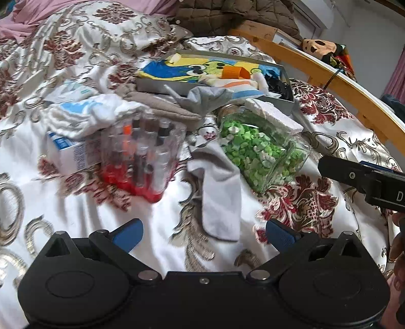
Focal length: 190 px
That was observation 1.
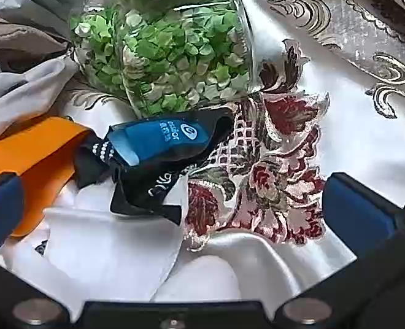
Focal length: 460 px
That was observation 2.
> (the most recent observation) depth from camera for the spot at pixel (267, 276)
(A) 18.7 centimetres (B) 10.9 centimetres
A
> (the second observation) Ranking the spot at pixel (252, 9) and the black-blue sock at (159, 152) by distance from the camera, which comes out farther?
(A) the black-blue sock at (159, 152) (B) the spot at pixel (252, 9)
B
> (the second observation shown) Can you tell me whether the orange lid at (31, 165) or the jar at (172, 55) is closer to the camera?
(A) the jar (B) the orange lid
B
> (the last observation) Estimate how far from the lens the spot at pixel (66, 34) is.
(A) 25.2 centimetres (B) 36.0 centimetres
B
